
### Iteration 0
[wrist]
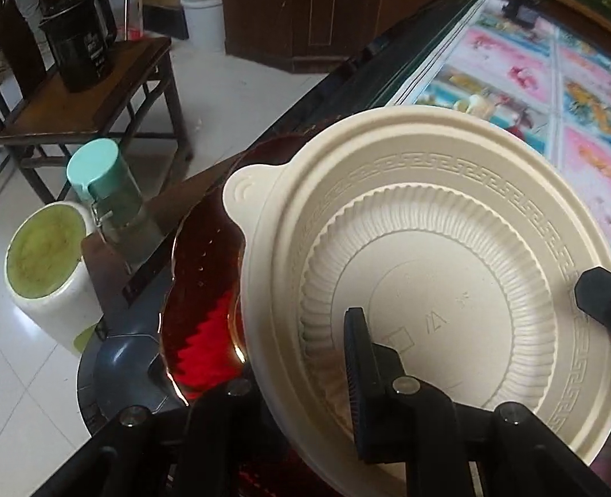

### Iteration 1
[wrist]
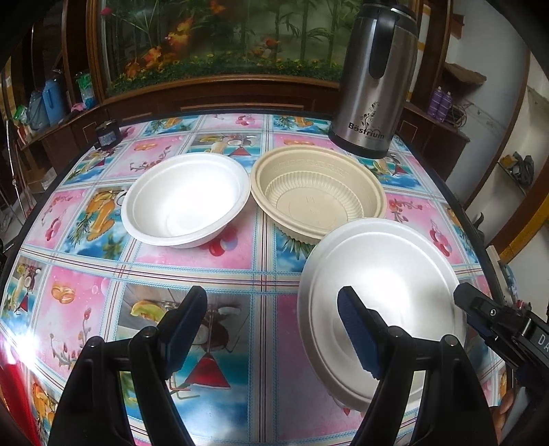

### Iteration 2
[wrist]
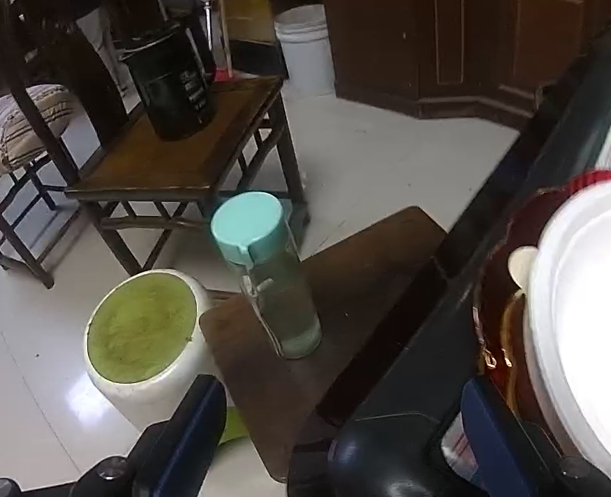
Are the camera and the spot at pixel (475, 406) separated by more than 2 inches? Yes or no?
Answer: yes
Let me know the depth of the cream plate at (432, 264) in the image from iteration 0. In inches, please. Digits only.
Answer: 5.7
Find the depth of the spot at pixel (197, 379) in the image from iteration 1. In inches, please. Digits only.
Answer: 5.0
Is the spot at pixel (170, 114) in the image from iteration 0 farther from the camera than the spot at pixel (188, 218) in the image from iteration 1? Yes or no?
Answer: yes
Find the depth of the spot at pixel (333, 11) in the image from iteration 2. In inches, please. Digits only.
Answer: 59.2
